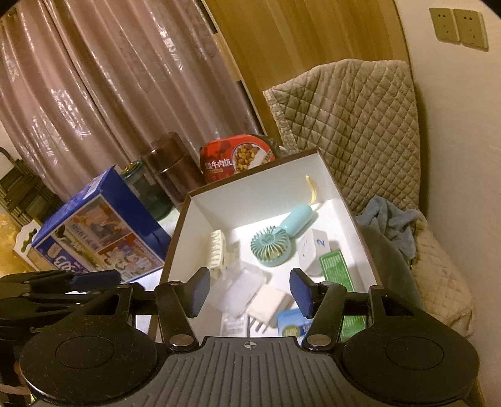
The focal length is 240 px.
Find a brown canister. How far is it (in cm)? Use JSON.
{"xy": [171, 172], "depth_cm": 52.2}
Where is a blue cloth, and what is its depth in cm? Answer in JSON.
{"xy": [388, 222], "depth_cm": 56.2}
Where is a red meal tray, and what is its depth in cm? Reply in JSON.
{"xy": [238, 157], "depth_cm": 51.5}
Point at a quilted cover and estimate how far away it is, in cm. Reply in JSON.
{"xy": [351, 125], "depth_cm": 52.6}
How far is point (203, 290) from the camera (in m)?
0.12
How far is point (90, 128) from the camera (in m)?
1.26
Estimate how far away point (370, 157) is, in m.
0.57
